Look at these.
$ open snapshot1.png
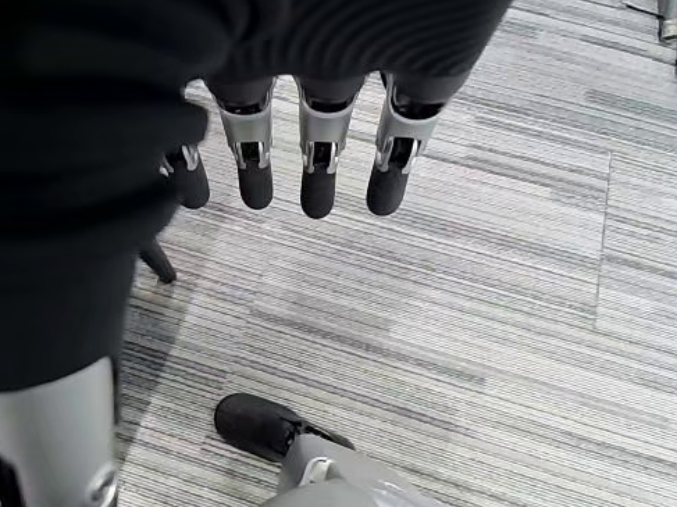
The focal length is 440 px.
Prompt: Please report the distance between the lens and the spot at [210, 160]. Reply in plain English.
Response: 64.6 centimeters from the camera.

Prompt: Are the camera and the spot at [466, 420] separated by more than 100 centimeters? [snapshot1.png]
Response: no

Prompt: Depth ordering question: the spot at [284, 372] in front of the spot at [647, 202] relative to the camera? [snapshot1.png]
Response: yes

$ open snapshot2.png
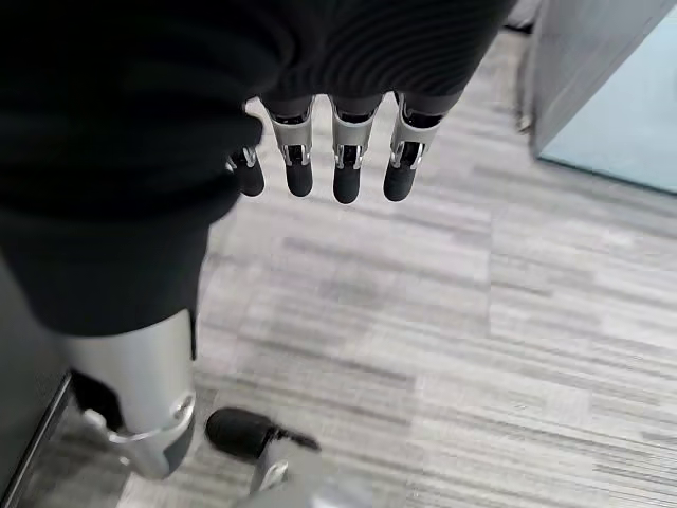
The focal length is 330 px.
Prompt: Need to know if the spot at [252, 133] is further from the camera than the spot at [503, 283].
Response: no

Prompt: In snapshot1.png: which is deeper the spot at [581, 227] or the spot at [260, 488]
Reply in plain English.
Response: the spot at [581, 227]

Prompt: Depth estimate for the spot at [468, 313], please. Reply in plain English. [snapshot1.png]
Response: I'd say 59.1 centimeters.

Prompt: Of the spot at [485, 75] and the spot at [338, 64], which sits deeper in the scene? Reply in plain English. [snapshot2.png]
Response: The spot at [485, 75] is farther.

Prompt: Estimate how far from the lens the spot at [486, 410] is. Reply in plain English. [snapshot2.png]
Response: Looks like 54.5 centimeters.

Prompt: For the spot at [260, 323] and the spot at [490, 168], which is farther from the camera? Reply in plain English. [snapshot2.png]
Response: The spot at [490, 168], by depth.

